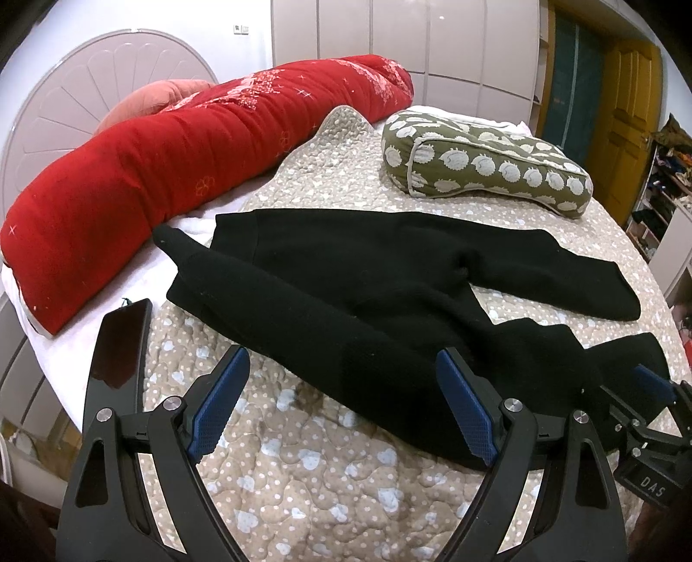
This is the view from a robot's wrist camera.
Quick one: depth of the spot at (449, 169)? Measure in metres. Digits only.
0.334
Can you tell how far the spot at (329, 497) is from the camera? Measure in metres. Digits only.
0.124
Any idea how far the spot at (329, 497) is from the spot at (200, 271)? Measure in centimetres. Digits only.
17.5
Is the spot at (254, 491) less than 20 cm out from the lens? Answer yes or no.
Yes.
